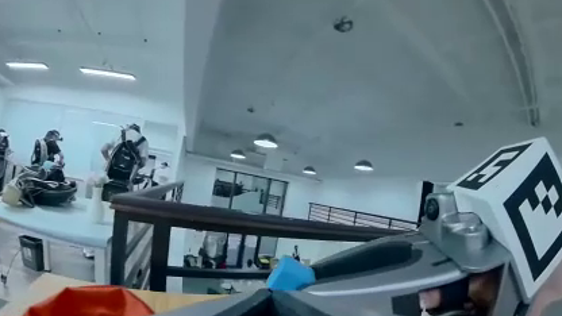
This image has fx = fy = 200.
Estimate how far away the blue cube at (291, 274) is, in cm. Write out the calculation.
Actual size ≈ 3.4 cm
Opposite edges: (269, 274), (314, 274)
Size in pixels = 314 - 269 = 45 px
Distance from the camera = focal length × actual size / size in pixels = 200 × 3.4 / 45 = 15.1 cm
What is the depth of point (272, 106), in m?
4.792
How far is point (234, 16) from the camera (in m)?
2.369
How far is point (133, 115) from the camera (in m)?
4.290
